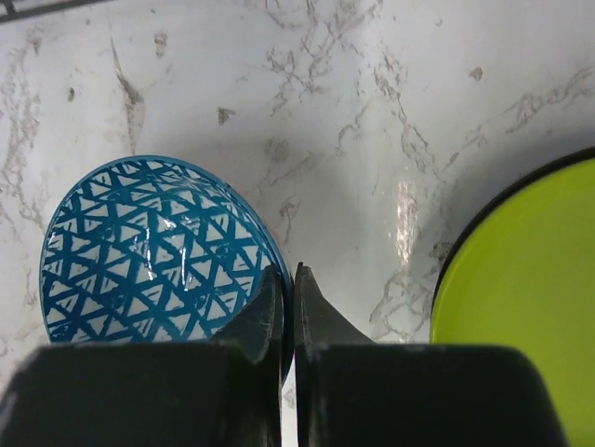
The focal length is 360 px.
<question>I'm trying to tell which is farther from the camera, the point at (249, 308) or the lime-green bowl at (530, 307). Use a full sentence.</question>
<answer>Of the point at (249, 308) and the lime-green bowl at (530, 307), the one sitting further away is the lime-green bowl at (530, 307).</answer>
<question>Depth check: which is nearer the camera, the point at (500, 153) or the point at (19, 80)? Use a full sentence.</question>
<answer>In this photo, of the point at (500, 153) and the point at (19, 80), the one closer to the camera is the point at (500, 153).</answer>
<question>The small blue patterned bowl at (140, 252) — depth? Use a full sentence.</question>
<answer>The camera depth at the small blue patterned bowl at (140, 252) is 17.9 centimeters.</answer>
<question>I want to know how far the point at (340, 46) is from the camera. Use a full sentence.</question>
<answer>Relative to the camera, the point at (340, 46) sits at a depth of 16.6 centimeters.</answer>
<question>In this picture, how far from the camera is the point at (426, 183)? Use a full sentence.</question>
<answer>The point at (426, 183) sits 17.4 centimeters from the camera.</answer>
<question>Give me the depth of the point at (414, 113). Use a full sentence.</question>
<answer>From where the picture was taken, the point at (414, 113) is about 16.8 centimeters away.</answer>
